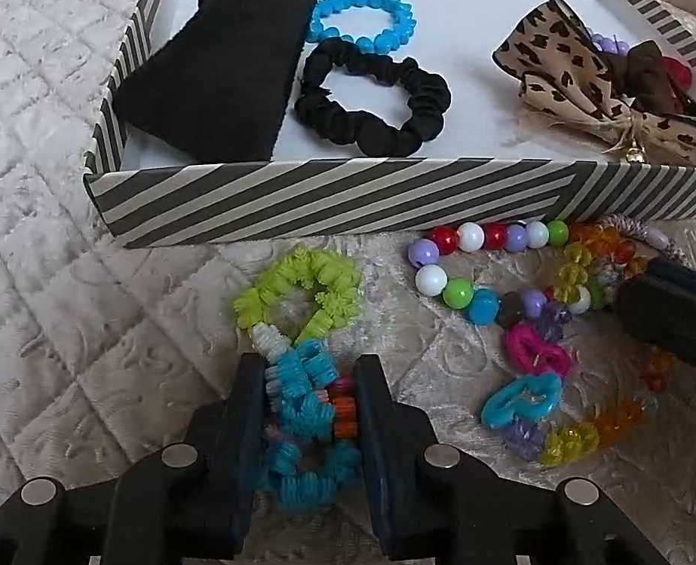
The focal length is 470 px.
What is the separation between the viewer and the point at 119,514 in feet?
0.20

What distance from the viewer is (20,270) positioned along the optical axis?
132 mm

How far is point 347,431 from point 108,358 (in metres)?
0.07

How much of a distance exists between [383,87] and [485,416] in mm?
137

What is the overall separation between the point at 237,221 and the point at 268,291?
0.074 ft

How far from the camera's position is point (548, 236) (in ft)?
0.50

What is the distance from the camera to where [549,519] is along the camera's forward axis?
6.8 cm

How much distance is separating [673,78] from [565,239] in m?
0.16

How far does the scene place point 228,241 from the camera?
14.2 centimetres

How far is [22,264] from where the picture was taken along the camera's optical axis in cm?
13.3

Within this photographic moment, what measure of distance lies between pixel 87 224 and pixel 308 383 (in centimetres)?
9.8

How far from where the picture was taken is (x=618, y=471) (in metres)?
0.12

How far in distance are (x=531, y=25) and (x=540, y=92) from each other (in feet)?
0.10

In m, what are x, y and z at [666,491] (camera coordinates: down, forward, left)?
(0.067, 0.112, -0.103)

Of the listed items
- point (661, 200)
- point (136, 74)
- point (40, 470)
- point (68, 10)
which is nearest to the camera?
point (40, 470)

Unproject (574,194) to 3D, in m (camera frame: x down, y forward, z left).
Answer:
(-0.028, 0.142, -0.077)

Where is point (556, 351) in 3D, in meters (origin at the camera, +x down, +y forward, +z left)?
(0.021, 0.129, -0.063)

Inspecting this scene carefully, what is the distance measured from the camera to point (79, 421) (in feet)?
0.36

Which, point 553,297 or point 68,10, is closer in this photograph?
point 553,297

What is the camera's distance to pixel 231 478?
7.6cm

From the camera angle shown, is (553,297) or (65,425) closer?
(65,425)

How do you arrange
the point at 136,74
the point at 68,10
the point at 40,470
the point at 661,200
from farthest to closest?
the point at 68,10 > the point at 661,200 > the point at 136,74 > the point at 40,470

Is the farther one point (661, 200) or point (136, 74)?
point (661, 200)
